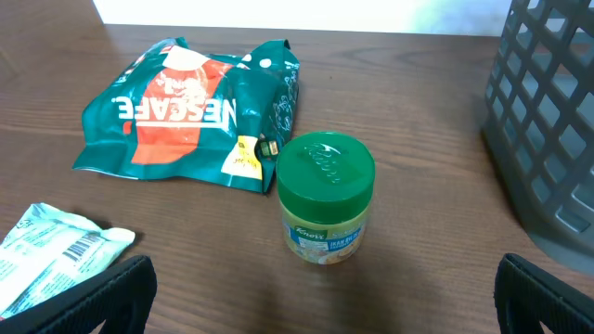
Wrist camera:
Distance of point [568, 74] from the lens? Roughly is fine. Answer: 207 millimeters
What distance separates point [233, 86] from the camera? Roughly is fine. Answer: 285 millimeters
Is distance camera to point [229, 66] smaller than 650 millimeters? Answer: yes
